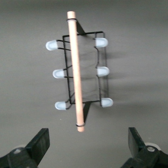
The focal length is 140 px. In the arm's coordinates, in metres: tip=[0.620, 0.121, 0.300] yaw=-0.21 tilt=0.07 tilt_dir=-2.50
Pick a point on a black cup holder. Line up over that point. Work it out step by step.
Black cup holder: at (84, 75)
Going straight down, the gripper lands at: (98, 91)
Offset right in the image: about -0.047 m
Offset up in the image: about 0.056 m
Image right, in the arm's axes = (cos(yaw), sin(yaw)) = (cos(-0.21), sin(-0.21)) = (0.978, -0.208)
Image up, in the arm's axes = (-sin(yaw), cos(yaw)) = (0.208, 0.978)
Move = offset right * image right + offset up * image up = -0.047 * (0.978, -0.208) + 0.056 * (0.208, 0.978) = (-0.034, 0.065) m
Goal = tip + move = (0.620, 0.121) + (-0.034, 0.065) = (0.586, 0.186) m
Length of the move = sqrt((-0.034)^2 + 0.065^2) = 0.073 m
Lined up before the move (within 0.02 m)? 0.073 >= 0.02, so no
